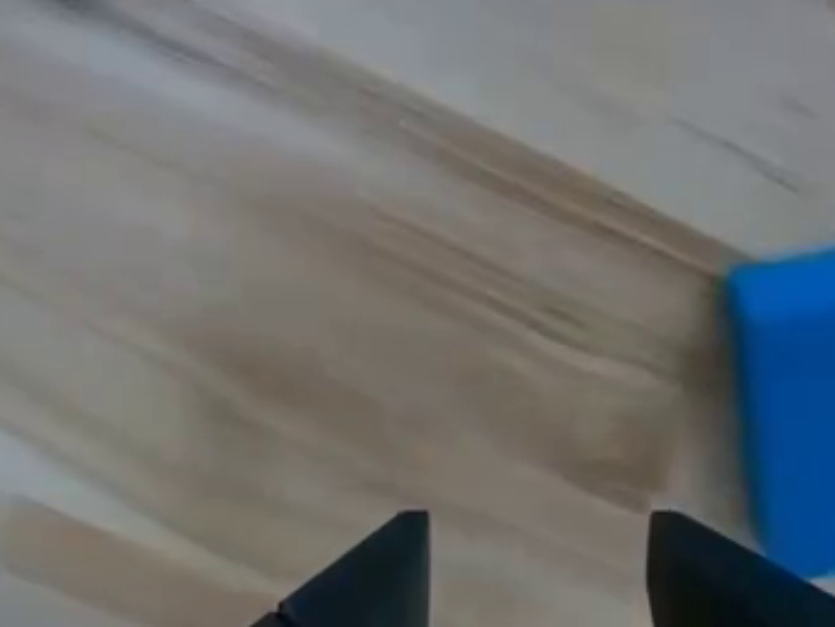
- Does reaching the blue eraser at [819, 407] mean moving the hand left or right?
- Right
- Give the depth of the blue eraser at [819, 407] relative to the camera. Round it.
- Roughly 0.12 metres
